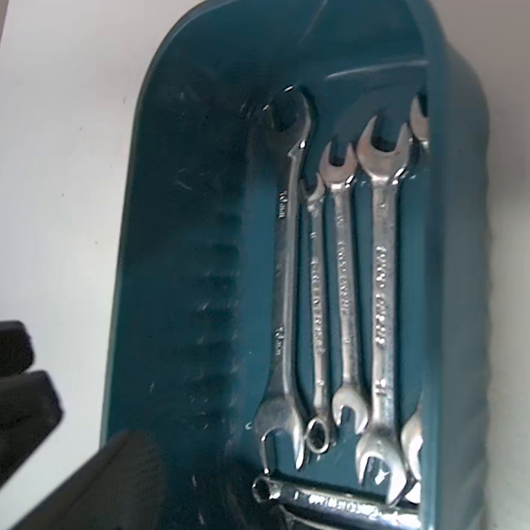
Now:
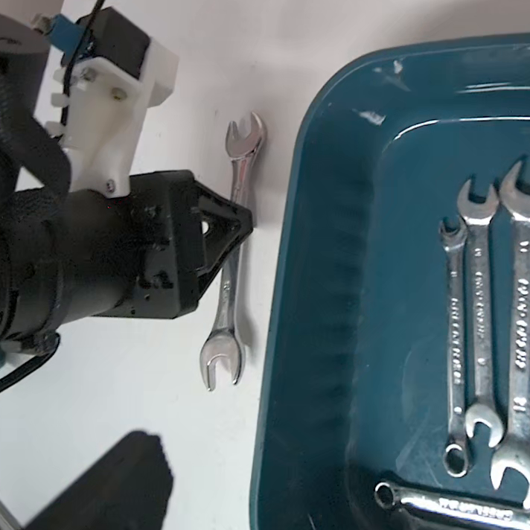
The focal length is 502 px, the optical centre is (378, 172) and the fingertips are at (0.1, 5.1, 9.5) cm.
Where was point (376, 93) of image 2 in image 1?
[221, 51]
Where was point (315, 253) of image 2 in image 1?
[174, 230]
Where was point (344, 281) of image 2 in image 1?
[216, 263]
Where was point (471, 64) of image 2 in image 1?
[300, 3]
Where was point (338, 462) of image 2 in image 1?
[216, 457]
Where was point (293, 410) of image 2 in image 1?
[155, 403]
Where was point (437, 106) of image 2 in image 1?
[303, 64]
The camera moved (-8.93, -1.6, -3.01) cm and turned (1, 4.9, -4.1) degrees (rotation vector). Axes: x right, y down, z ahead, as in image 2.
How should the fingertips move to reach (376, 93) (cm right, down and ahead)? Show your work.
In image 1: (221, 51)
Lens distortion: small
Without the rotation = (221, 51) rotated by (-1, -4.9, 4.1) degrees = (182, 44)
Shift in x = 182 - 376 = -194 px
Pixels from centre = 182 - 378 = -196 px
Depth = (focal length * move right - pixels from centre * move ahead) / shift = (502 * (-8.93) - (-196) * (-3.01)) / (-194) = (-4482.86 - 589.96) / (-194) = -5072.82 / (-194) = 26.1 cm
Right of the camera ≈ -0.1 cm
Down from the camera ≈ -3.8 cm
From the fingertips = (right, down, depth) - fingertips = (-0.1, -3.8, 26.1) - (0.1, 5.1, 9.5) = (-0.2, -8.9, 16.6) cm
Would closing now pinch that exact spot? no
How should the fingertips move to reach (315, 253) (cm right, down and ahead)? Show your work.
In image 1: (174, 230)
Lens distortion: small
Without the rotation = (174, 230) rotated by (-1, -4.9, 4.1) degrees = (117, 224)
Shift in x = 117 - 315 = -198 px
Pixels from centre = 117 - 378 = -261 px
Depth = (focal length * move right - pixels from centre * move ahead) / shift = (502 * (-8.93) - (-261) * (-3.01)) / (-198) = (-4482.86 - 785.61) / (-198) = -5268.47 / (-198) = 26.6 cm
Right of the camera ≈ -3.4 cm
Down from the camera ≈ 4.0 cm
From the fingertips = (right, down, depth) - fingertips = (-3.4, 4.0, 26.6) - (0.1, 5.1, 9.5) = (-3.5, -1.1, 17.1) cm
Would closing now pinch that exact spot? no
